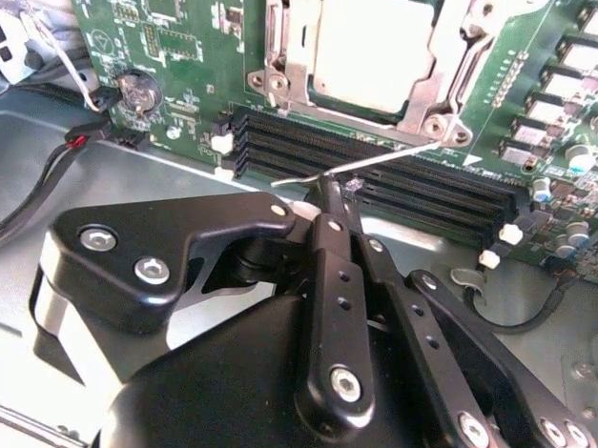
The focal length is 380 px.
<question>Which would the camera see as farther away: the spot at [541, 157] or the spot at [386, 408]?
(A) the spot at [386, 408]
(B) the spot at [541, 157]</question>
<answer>B</answer>
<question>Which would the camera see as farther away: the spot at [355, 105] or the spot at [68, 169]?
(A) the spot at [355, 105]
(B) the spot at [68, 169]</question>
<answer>B</answer>
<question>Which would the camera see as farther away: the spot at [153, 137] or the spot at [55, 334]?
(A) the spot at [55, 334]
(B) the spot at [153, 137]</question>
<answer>B</answer>
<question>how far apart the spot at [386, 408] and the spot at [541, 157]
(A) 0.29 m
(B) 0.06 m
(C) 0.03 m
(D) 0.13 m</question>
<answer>D</answer>
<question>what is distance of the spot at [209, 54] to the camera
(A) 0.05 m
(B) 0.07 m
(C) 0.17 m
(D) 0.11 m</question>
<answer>C</answer>
